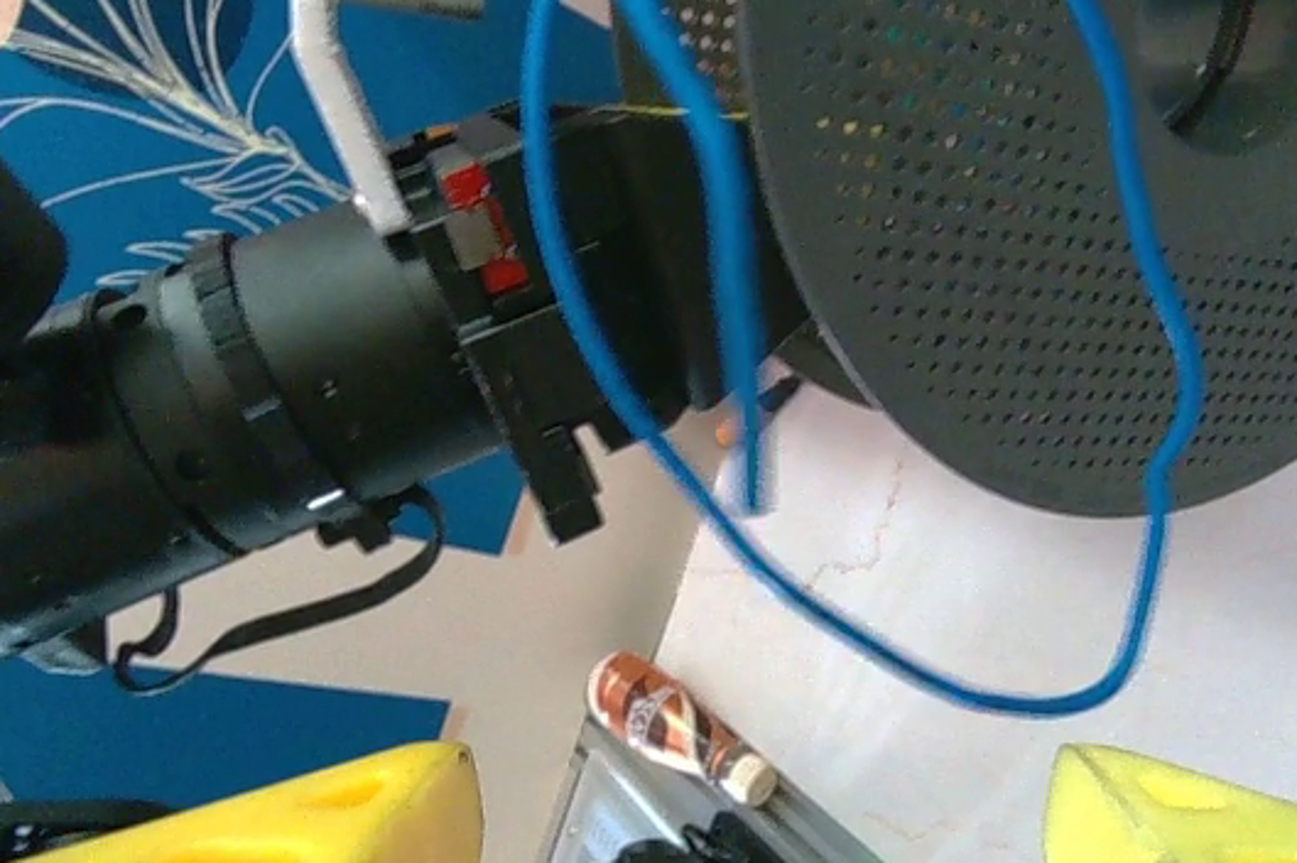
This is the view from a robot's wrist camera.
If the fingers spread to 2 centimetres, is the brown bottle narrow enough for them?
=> no
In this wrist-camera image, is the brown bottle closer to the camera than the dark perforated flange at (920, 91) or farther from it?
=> farther
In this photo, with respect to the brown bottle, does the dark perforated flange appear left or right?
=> right
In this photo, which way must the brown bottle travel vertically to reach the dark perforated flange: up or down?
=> up
